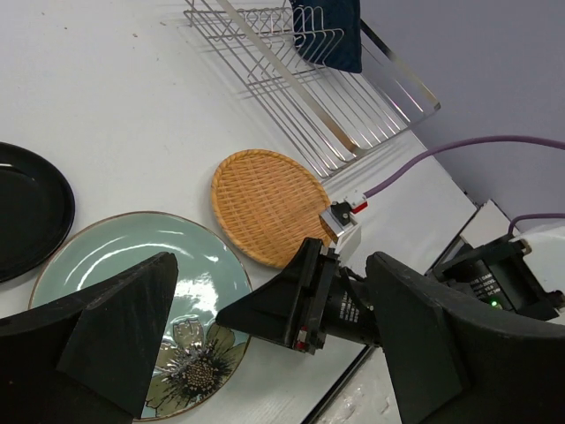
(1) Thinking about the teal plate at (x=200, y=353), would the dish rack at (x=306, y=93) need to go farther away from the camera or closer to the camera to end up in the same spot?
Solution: closer
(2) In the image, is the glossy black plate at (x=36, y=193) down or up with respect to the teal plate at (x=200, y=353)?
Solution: up
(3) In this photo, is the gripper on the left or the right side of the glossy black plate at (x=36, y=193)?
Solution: right
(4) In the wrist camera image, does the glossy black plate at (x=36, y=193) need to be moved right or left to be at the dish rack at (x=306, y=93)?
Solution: right
